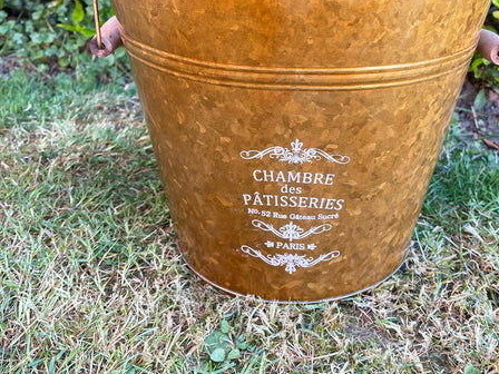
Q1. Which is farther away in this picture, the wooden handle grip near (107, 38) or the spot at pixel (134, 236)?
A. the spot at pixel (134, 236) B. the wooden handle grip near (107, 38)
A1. A

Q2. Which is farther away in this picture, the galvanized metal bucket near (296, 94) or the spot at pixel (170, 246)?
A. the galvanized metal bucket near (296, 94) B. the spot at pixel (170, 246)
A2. B

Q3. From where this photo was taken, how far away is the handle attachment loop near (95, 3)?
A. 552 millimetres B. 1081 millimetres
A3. A

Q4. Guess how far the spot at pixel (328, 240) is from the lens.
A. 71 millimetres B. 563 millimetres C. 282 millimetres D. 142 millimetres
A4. B

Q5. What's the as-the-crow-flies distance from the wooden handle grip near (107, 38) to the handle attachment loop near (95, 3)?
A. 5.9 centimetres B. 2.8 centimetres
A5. B

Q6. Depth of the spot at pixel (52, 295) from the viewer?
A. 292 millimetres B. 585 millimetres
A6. B

